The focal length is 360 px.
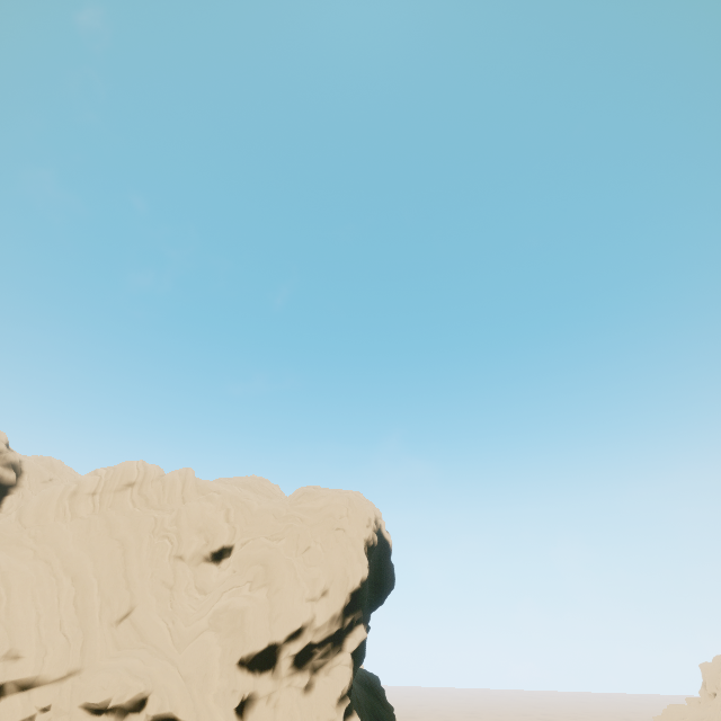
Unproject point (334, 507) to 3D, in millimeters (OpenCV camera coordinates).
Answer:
(-2598, 14426, 35375)

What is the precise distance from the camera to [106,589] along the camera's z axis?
88.8ft

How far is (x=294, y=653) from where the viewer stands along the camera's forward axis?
2578cm

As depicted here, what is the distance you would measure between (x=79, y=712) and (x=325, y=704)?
48.8 ft

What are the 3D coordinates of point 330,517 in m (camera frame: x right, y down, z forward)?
(-2.83, 14.92, 34.22)

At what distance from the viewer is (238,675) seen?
23.7 meters

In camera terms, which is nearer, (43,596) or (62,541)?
(43,596)

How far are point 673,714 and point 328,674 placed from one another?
259 ft

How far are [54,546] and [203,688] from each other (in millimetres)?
16510

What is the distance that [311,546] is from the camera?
31516mm

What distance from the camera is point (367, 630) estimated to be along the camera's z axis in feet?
97.9

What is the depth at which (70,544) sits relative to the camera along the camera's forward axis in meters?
29.4

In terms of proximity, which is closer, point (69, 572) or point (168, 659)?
point (168, 659)

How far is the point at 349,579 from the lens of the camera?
29.3m

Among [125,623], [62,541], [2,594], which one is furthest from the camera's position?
[62,541]

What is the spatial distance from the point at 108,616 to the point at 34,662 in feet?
14.8

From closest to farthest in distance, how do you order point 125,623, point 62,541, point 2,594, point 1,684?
1. point 1,684
2. point 2,594
3. point 125,623
4. point 62,541

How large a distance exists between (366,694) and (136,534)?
4061cm

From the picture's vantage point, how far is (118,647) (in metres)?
24.6

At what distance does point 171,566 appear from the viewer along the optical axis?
99.8 feet

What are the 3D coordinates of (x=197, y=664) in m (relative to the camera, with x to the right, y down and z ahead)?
(-10.75, 20.05, 23.81)

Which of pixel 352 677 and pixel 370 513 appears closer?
pixel 352 677

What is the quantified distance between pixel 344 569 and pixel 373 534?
640cm
